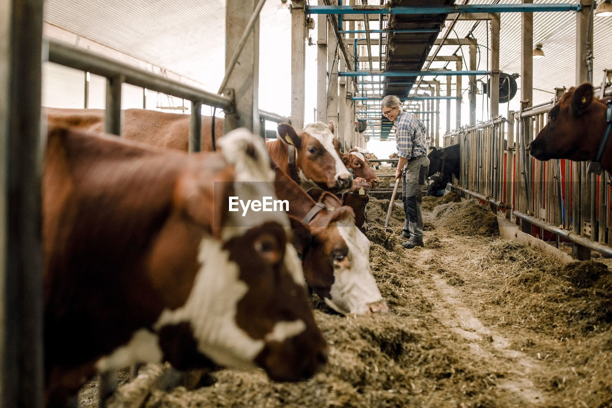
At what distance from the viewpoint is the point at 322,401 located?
1.88 metres

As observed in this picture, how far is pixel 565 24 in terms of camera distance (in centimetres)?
1606

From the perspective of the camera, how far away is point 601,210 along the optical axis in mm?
4219

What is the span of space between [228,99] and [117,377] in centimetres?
179

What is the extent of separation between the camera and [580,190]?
4.71 metres

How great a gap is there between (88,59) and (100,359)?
94 centimetres

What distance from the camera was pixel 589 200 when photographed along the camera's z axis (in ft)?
15.4

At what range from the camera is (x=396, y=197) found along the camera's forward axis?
11.6 meters

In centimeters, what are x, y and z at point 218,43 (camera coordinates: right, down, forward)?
(-392, -718, 2038)

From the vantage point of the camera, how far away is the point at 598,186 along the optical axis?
513 cm

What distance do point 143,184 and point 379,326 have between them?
1.87 metres

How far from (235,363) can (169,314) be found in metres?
0.24

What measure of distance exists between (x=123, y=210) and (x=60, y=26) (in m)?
14.5

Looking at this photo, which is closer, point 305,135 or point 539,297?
point 539,297

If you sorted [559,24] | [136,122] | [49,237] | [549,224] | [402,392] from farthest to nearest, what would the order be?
1. [559,24]
2. [549,224]
3. [136,122]
4. [402,392]
5. [49,237]

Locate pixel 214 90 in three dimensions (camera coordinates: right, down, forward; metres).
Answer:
(-4.58, -5.69, 22.80)

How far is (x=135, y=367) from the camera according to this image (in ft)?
7.06

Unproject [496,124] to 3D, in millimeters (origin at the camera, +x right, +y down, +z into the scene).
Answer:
(3444, -1447, 8258)

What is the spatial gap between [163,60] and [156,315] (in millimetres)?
19509

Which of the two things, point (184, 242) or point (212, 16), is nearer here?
point (184, 242)

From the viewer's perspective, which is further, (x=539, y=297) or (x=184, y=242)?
(x=539, y=297)

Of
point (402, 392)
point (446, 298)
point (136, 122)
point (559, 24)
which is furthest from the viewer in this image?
point (559, 24)

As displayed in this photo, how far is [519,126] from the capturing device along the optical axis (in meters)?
6.52
